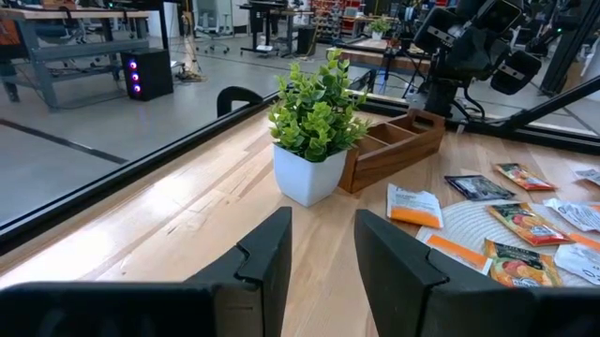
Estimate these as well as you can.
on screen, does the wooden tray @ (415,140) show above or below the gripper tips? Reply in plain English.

The wooden tray @ (415,140) appears above the gripper tips in the frame.

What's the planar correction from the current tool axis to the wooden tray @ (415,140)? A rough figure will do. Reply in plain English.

In the gripper's own frame, pointing the fingers straight at the wooden tray @ (415,140) calls for a shift of 17 cm to the right and 6 cm down.

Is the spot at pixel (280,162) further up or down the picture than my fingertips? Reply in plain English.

In the picture, the spot at pixel (280,162) appears further up.

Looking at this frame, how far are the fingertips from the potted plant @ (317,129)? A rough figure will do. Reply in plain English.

The gap between the jaw tips and the potted plant @ (317,129) is about 21 cm.

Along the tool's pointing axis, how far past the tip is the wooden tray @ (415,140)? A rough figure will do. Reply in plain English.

Depth-wise, along the approach, the wooden tray @ (415,140) lies in front of the fingers by 37 cm.

